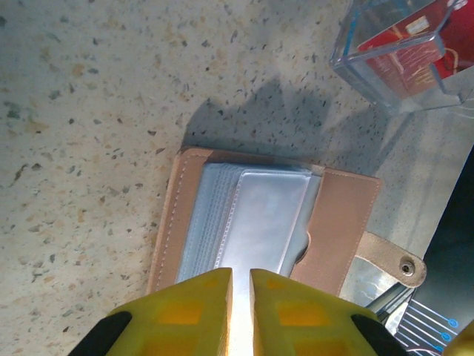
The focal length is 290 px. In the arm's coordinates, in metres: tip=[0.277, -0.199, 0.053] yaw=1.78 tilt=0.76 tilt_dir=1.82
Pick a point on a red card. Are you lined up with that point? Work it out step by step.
Red card: pixel (408, 51)
Spot straight below the gripper: (181, 235)
Offset right in the picture ~ 0.124 m
Offset up in the picture ~ 0.066 m
Picture right, in the arm's axes = (cos(yaw), sin(yaw)) = (cos(1.78), sin(1.78)) = (-0.208, 0.978)
Picture up, in the arm's axes = (-sin(yaw), cos(yaw)) = (-0.978, -0.208)
Move = offset right * picture right + offset up * picture up = 0.124 * (-0.208, 0.978) + 0.066 * (-0.978, -0.208) = (-0.090, 0.108) m
Target = tip + move = (0.277, -0.199) + (-0.090, 0.108) = (0.187, -0.091) m
Length of the move = sqrt((-0.090)**2 + 0.108**2) = 0.141 m
Lined up (within 0.02 m)? 0.141 >= 0.02, so no
